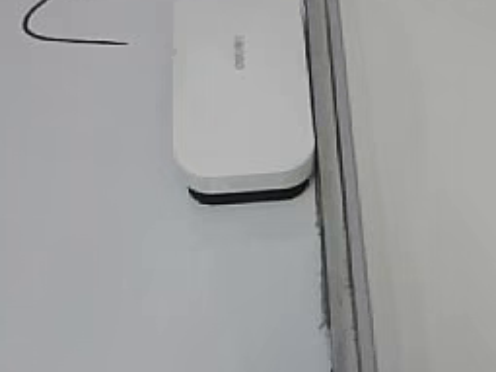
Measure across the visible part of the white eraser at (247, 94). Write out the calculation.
Physical size ≈ 6.4 cm
Edge pixels: (174, 94), (310, 94)
Size in the image = 310 − 174 = 136 px
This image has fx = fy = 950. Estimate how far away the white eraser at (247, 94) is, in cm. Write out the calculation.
Depth = focal length × physical size ÷ size in the image = 950 × 6.4 ÷ 136 = 44.7 cm
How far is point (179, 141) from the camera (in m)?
0.423
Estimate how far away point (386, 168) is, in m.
0.438
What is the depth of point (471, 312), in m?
0.392
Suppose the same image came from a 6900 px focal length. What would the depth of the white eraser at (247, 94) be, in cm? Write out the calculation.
Depth = focal length × physical size ÷ size in the image = 6900 × 6.4 ÷ 136 = 324.7 cm
